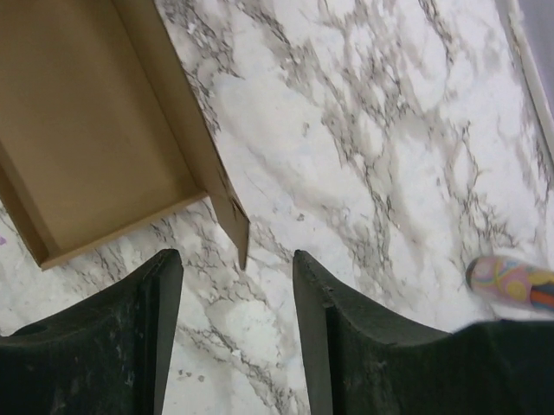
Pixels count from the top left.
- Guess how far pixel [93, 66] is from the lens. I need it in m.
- 0.277 m
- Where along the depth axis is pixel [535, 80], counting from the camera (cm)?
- 42.4 cm
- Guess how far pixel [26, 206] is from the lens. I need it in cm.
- 26.7 cm
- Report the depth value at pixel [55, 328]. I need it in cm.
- 6.9 cm
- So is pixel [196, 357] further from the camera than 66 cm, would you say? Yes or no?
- No
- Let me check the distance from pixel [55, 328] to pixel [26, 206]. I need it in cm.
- 24.7 cm
